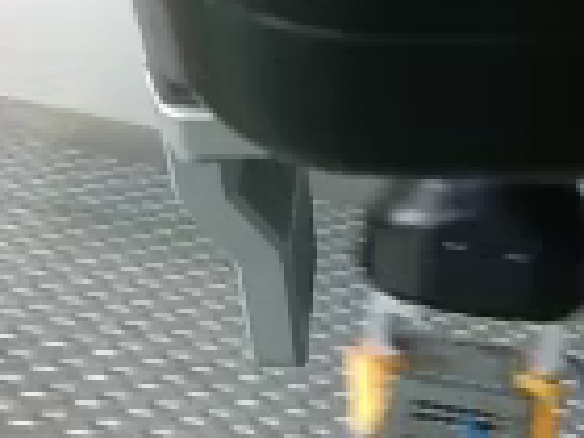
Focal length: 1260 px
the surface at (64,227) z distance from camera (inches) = 24.9
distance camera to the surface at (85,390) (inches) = 19.9
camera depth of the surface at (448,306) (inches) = 13.8
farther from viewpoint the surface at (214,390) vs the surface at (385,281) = surface at (214,390)
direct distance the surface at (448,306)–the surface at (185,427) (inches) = 7.0
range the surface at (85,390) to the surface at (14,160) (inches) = 8.8
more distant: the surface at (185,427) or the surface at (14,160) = surface at (14,160)
